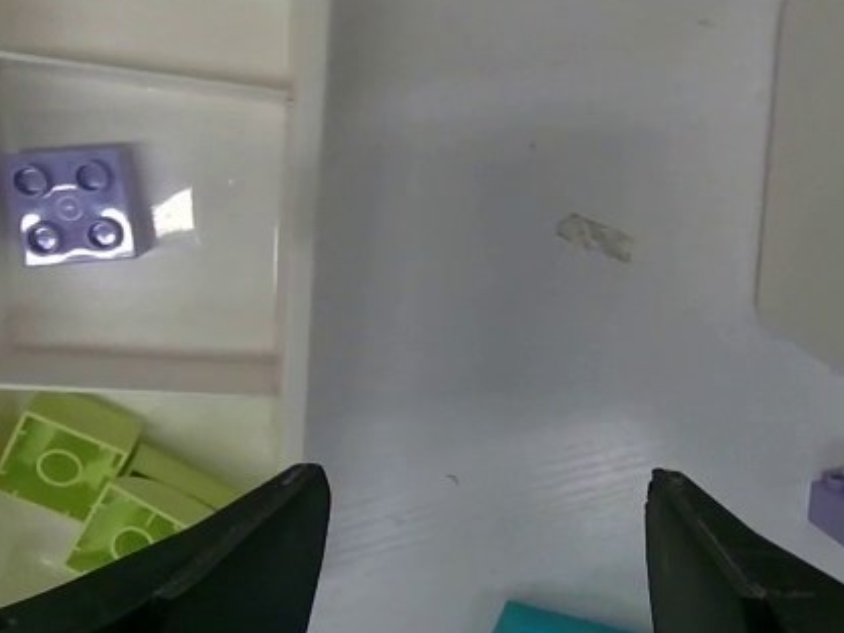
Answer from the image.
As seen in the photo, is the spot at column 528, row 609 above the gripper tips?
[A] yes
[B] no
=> B
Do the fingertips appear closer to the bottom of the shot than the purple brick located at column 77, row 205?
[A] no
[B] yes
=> B
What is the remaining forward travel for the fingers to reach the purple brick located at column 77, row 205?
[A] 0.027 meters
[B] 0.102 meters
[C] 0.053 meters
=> B
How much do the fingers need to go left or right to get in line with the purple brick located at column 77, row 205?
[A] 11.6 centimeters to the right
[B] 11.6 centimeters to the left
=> B
